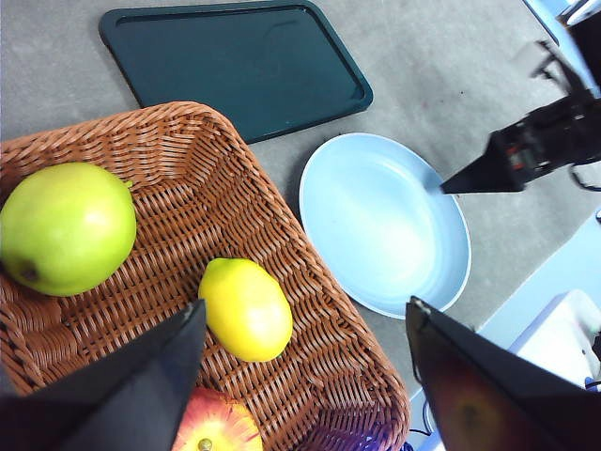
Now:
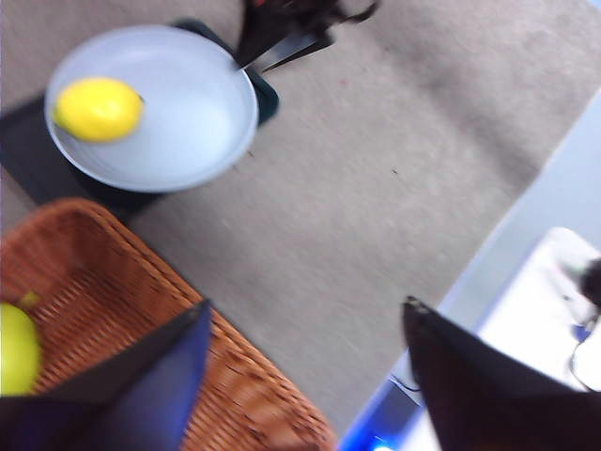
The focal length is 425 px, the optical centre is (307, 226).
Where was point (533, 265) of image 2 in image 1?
[559, 315]
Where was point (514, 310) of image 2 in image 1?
[542, 349]
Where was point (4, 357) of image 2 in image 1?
[116, 224]
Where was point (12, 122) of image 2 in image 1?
[128, 18]
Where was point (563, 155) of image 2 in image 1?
[586, 231]
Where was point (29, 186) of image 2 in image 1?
[134, 83]
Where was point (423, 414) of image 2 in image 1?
on the gripper
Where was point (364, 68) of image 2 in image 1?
[443, 99]
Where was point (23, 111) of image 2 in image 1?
[141, 12]
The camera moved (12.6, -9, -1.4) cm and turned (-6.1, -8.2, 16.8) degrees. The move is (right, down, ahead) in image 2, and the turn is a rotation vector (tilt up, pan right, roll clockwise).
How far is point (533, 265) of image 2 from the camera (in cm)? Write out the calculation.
Same point in image 1: (559, 315)
Lens distortion: small
With the camera's turn undone = (559, 315) rotated by (6.1, 8.2, -16.8) degrees = (657, 183)
Shift in x = 657 - 533 = 124 px
Pixels from centre = 657 - 307 = 350 px
Depth = (focal length × move right - pixels from centre × move ahead) / shift = (425 × 12.6 - 350 × (-1.4)) / 124 = (5355 - (-490)) / 124 = 5845 / 124 = 47.1 cm
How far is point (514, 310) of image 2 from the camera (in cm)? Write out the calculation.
Same point in image 1: (542, 349)
Lens distortion: small
With the camera's turn undone = (542, 349) rotated by (6.1, 8.2, -16.8) degrees = (645, 224)
Shift in x = 645 - 514 = 131 px
Pixels from centre = 645 - 307 = 338 px
Depth = (focal length × move right - pixels from centre × move ahead) / shift = (425 × 12.6 - 338 × (-1.4)) / 131 = (5355 - (-473.2)) / 131 = 5828.2 / 131 = 44.5 cm
